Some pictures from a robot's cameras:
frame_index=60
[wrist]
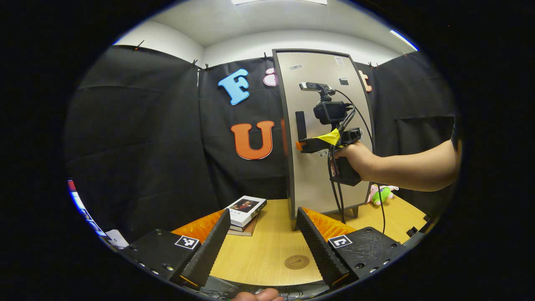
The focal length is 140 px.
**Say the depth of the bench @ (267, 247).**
448 millimeters

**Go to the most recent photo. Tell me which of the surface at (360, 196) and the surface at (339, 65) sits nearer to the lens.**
the surface at (339, 65)

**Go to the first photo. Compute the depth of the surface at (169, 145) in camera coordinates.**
682 millimeters

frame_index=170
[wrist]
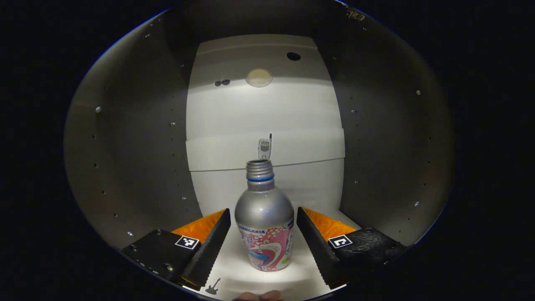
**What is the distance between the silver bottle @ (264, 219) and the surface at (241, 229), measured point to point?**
30 millimeters

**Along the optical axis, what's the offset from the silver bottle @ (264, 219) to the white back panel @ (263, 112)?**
153 millimeters

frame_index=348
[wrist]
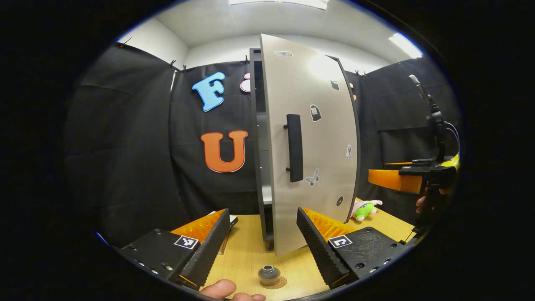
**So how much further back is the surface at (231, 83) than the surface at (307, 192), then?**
527 millimeters

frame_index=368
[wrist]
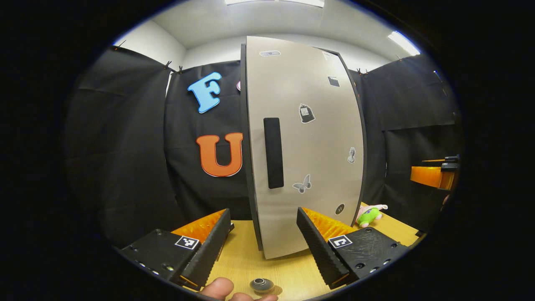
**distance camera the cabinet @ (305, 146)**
322 millimeters

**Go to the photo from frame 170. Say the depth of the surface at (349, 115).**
231 millimeters

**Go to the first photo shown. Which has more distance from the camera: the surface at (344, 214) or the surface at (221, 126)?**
the surface at (221, 126)

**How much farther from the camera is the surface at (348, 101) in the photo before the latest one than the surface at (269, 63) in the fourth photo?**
72 millimeters

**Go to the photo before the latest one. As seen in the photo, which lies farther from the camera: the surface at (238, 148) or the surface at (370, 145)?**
the surface at (370, 145)

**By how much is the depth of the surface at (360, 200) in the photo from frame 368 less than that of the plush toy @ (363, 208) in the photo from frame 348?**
198 millimeters

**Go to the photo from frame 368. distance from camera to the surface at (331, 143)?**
332 millimeters

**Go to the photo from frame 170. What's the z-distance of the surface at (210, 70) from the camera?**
246 millimeters

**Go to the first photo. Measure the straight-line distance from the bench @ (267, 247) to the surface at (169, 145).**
833 millimeters

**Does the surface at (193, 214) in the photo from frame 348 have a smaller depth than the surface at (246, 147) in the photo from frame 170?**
no

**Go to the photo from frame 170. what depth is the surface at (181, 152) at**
227 millimeters

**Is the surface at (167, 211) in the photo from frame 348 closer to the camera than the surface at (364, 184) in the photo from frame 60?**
no

